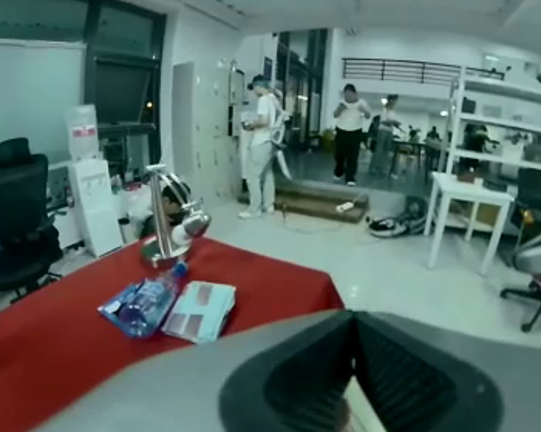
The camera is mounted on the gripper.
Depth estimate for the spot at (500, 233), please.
Looks like 127.0cm.
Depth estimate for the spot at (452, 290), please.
Looks like 139.2cm.
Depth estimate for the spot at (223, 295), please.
Looks like 47.9cm.
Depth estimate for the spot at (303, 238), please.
Looks like 240.4cm.
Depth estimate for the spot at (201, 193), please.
Looks like 306.4cm.
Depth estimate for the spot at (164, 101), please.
Looks like 283.4cm.
